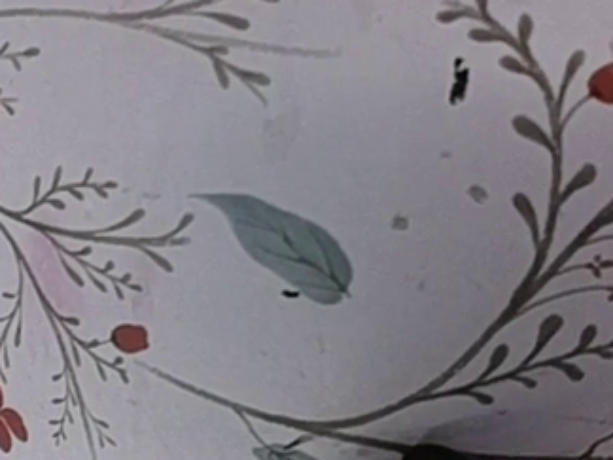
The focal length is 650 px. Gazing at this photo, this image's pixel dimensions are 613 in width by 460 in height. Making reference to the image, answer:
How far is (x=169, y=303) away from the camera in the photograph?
10.5 cm

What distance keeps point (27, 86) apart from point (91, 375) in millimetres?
54

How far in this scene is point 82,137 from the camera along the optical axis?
10.7cm

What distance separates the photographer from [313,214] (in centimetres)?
9.3

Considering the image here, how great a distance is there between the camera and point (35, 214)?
11.4cm

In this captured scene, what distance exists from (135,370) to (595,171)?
0.082m

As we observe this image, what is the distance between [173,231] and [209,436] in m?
0.035

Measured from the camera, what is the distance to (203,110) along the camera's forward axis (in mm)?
97

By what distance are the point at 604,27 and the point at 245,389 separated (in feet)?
0.248

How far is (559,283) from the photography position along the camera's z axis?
80mm

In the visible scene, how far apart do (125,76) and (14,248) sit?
0.042 metres

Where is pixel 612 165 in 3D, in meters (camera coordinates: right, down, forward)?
(0.039, -0.009, 0.076)

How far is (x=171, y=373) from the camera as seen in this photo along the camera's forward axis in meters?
0.107

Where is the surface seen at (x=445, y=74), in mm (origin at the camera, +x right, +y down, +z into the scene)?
(18, -21, 83)

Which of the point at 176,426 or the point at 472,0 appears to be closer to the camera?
the point at 472,0

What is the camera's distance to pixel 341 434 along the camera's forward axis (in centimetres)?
9.6

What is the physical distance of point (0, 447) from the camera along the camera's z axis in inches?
5.12

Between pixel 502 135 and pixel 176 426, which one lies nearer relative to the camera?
pixel 502 135

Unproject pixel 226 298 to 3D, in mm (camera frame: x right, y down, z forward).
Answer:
(-13, 10, 100)

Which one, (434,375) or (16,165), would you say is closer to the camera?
(434,375)

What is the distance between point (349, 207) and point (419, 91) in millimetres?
19
